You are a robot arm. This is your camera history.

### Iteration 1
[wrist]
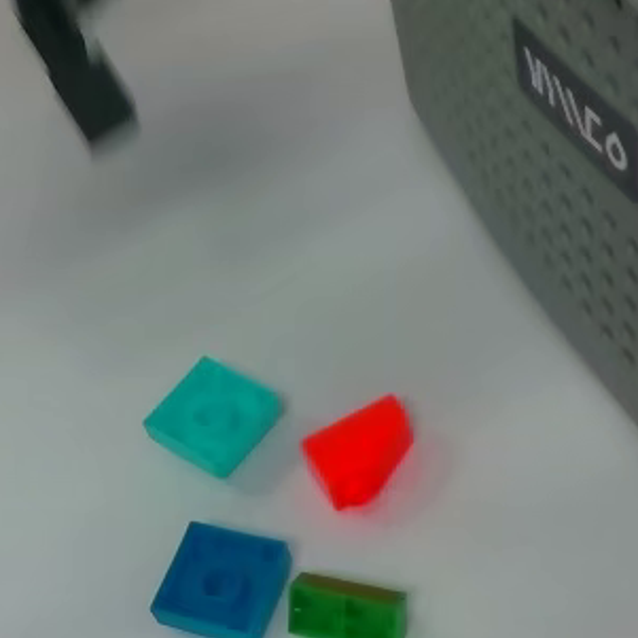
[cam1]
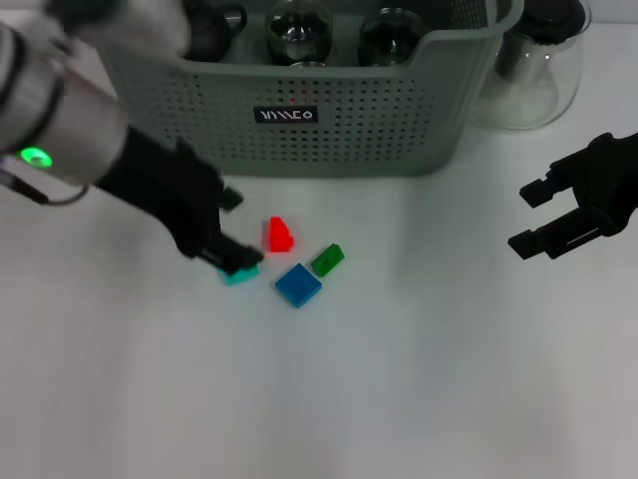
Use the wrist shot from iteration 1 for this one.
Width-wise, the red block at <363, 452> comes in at 23 mm.

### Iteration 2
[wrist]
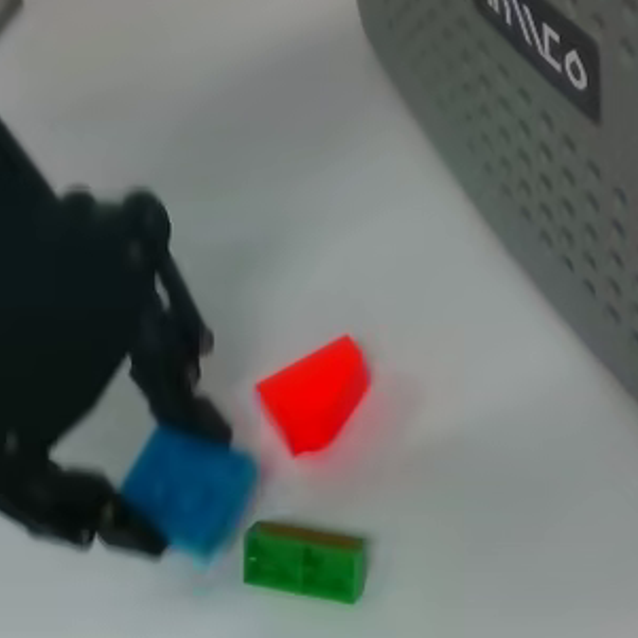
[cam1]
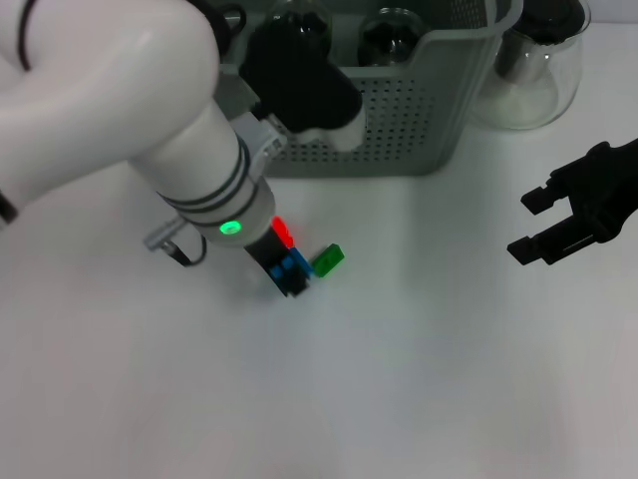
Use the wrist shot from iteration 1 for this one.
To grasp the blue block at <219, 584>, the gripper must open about 34 mm.
